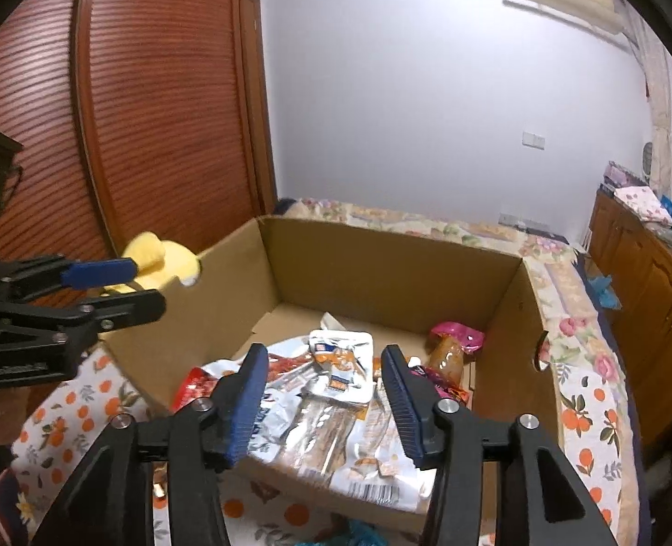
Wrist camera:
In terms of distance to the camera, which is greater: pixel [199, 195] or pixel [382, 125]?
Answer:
pixel [382, 125]
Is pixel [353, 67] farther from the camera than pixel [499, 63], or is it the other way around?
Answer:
pixel [353, 67]
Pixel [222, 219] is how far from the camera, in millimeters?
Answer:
1088
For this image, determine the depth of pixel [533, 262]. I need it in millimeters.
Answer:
960
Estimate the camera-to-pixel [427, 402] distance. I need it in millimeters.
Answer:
81
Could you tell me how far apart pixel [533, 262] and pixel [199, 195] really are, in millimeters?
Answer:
1335
